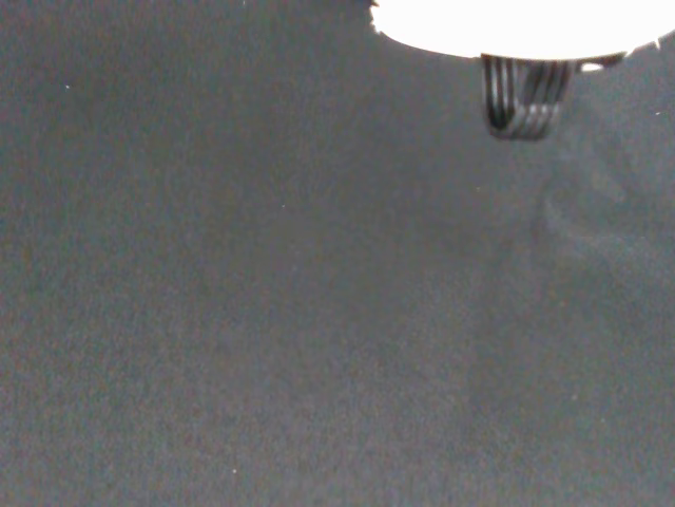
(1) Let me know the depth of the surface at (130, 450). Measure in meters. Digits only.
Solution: 0.254
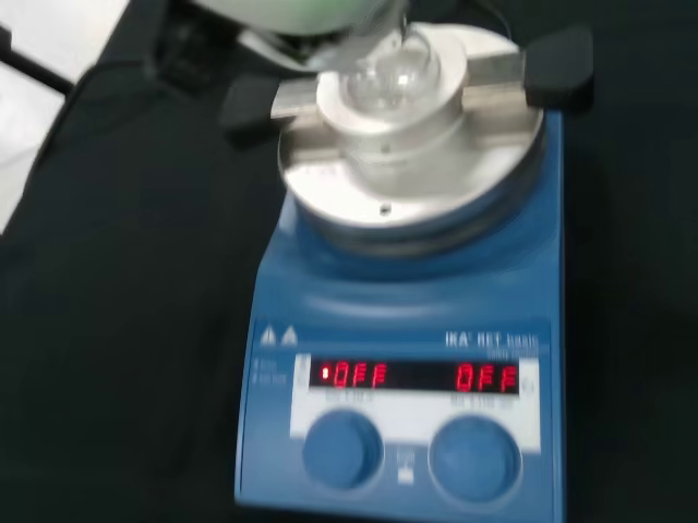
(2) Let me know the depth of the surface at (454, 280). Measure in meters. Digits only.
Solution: 0.327
